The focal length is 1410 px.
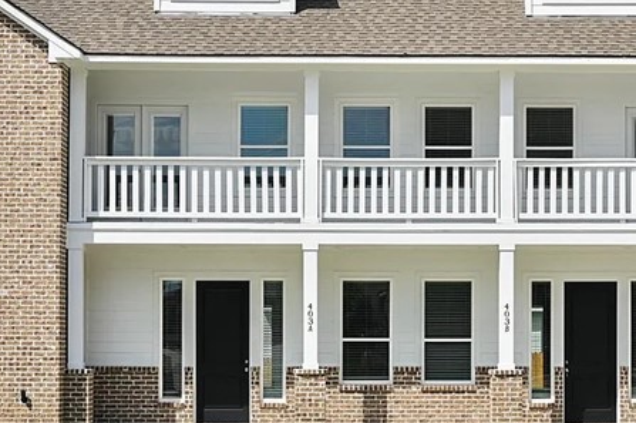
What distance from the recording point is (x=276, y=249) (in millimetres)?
24469

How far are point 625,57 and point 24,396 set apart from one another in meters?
11.0

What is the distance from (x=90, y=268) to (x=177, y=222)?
218 cm

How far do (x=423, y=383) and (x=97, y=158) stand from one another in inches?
263

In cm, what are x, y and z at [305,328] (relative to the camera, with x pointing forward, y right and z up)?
(2314, -20, -191)

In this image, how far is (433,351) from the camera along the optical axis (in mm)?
24274

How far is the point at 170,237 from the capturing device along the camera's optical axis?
23103 mm

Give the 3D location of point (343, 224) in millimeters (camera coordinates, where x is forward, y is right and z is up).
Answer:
(23168, 425, -209)

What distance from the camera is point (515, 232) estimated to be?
22.9 meters

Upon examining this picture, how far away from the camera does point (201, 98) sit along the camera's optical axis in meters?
24.6

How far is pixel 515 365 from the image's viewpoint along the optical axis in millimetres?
23097

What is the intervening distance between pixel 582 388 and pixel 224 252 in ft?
21.7

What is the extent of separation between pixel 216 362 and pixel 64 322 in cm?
289

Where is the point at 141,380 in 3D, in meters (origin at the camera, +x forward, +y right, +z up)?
(24.29, -2.99, -2.88)

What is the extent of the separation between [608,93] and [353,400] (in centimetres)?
692

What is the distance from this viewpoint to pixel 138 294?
2446cm

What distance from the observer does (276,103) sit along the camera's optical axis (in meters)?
24.6

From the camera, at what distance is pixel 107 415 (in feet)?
80.0
